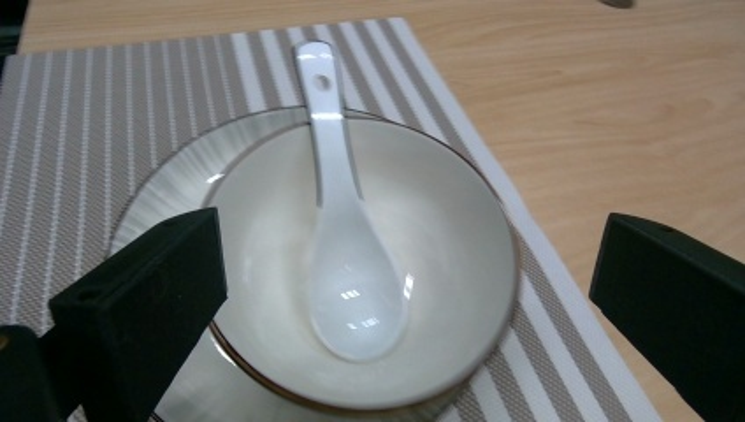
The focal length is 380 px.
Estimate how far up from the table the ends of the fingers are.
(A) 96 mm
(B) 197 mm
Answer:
A
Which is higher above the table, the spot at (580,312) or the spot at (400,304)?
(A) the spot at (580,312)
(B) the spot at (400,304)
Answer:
B
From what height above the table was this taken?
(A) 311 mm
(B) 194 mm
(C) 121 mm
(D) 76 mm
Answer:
B
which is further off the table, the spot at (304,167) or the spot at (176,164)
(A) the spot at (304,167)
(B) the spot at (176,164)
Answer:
A
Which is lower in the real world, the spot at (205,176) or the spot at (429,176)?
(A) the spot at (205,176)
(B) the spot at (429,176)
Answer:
A
